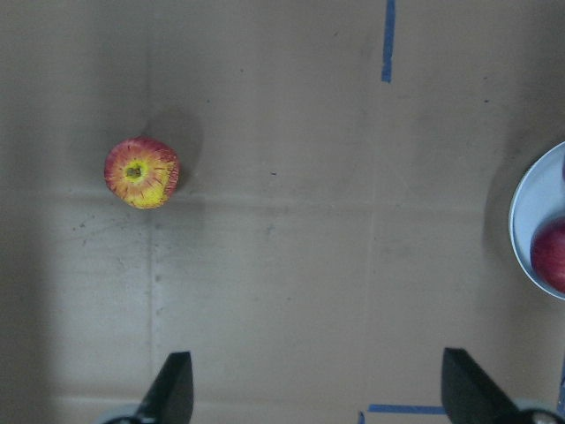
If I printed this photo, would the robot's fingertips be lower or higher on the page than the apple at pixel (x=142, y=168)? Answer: lower
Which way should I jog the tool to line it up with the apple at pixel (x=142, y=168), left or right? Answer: left
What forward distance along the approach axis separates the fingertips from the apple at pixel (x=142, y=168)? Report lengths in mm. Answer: 232 millimeters
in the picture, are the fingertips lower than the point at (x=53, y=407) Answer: no
